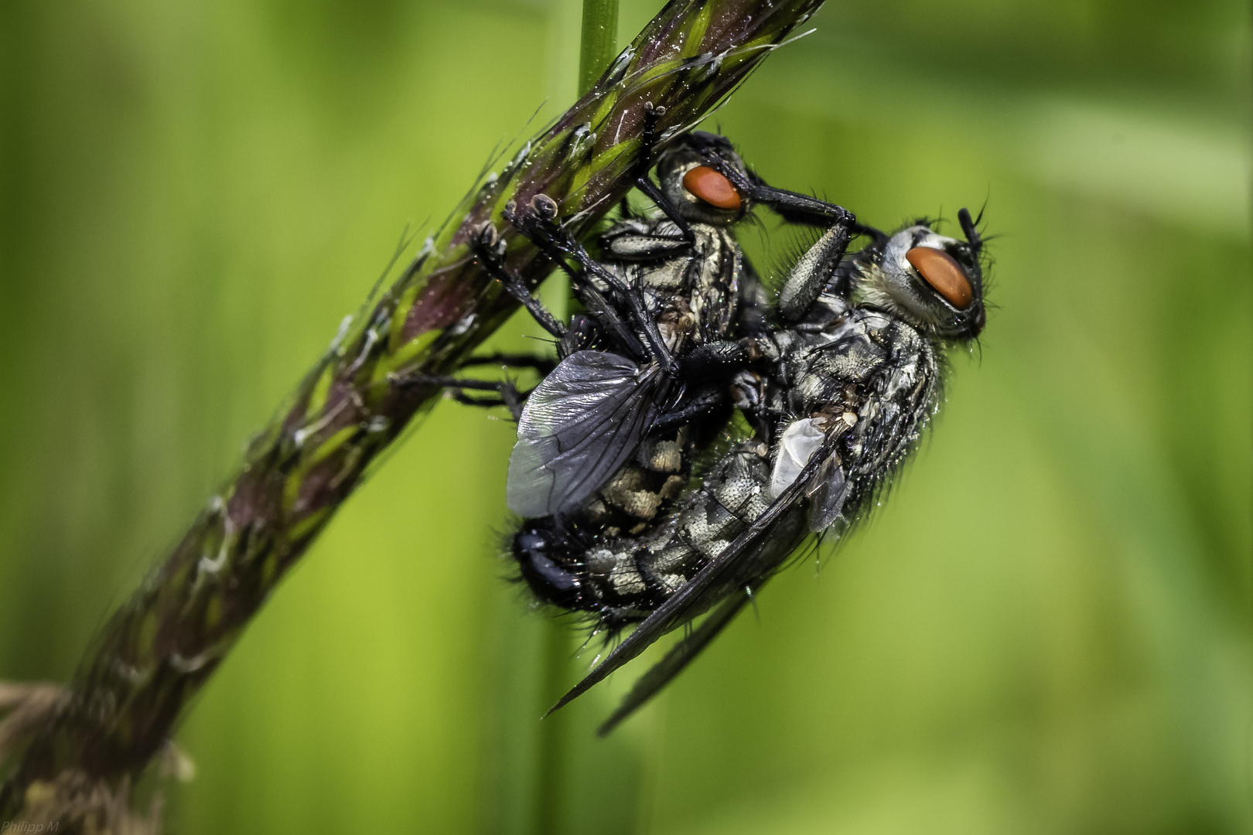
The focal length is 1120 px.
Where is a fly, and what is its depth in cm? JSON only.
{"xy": [796, 453], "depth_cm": 2.3}
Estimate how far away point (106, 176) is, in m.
0.026
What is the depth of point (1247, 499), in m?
0.032
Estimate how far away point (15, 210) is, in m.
0.025
